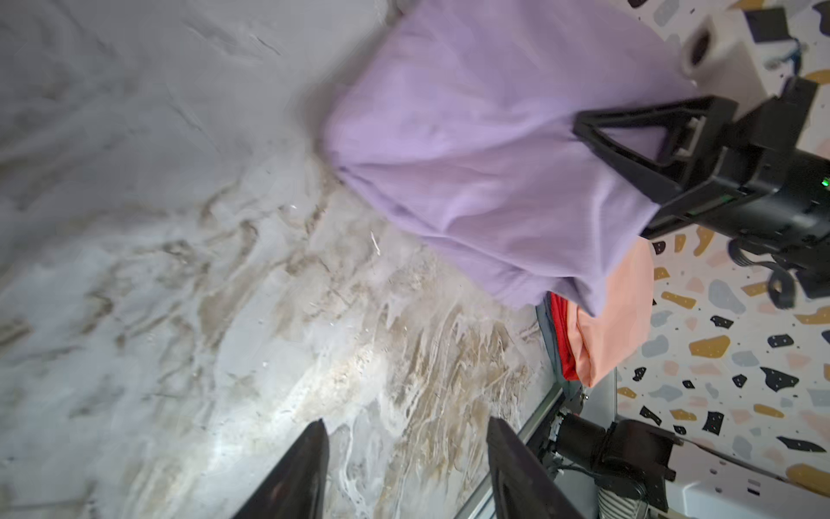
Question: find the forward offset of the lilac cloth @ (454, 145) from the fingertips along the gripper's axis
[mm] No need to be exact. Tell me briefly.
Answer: The lilac cloth @ (454, 145): 161 mm.

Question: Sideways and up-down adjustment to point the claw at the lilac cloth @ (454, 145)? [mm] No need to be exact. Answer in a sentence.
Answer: The move is 34 mm right and 70 mm up.

